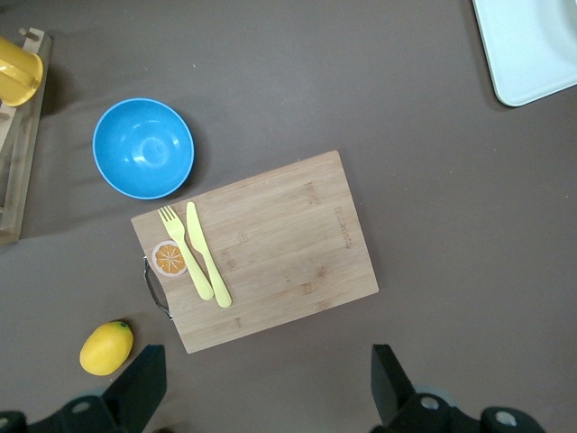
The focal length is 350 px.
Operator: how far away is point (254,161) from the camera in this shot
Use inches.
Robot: 21.0 inches.
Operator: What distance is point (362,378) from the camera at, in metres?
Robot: 0.602 metres.
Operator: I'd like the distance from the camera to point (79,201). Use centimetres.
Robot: 52.9 centimetres.
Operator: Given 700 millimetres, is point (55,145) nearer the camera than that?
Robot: Yes.
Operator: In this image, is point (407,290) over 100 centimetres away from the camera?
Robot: No.
